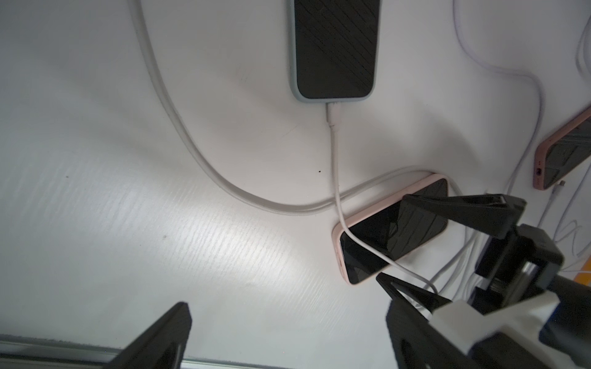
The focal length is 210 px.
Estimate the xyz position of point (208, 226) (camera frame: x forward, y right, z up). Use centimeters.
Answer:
(17.2, -6.9, -2.9)

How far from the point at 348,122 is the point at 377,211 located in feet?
0.306

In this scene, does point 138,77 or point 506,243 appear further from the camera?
point 506,243

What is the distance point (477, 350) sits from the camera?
0.345 ft

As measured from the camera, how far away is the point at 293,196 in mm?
190

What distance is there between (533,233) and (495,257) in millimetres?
33

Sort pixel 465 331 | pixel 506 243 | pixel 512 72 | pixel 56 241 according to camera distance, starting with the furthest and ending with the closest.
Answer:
pixel 512 72 → pixel 506 243 → pixel 56 241 → pixel 465 331

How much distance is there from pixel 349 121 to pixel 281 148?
0.224 feet

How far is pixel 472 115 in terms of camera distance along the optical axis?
23.7 centimetres

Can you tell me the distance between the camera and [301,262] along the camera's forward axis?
0.213 m

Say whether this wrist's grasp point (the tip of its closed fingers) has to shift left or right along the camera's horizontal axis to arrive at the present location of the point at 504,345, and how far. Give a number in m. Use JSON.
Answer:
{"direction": "right", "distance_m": 0.110}

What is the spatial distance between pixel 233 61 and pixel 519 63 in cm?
32.4

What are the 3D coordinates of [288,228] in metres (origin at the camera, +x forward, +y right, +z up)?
(0.198, -0.003, -0.036)

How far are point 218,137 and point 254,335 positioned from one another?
0.630 feet

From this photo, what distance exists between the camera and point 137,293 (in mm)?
167

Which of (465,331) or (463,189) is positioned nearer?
(465,331)

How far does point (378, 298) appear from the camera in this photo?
269 mm

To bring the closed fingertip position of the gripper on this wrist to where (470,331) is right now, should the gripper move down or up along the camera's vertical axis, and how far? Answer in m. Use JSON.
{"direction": "down", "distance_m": 0.023}

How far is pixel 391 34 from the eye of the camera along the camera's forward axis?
180mm

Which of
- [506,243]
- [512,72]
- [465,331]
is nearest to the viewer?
[465,331]

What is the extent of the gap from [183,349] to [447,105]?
0.292 m

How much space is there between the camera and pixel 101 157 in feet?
0.447

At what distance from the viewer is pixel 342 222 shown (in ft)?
0.695

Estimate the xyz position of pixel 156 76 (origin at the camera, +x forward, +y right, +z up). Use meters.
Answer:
(0.135, -0.088, 0.069)

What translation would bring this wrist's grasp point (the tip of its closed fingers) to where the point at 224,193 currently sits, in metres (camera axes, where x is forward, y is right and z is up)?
(0.074, -0.055, 0.047)

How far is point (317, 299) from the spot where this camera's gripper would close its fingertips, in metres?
0.157

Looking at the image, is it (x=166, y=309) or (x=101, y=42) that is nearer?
(x=101, y=42)
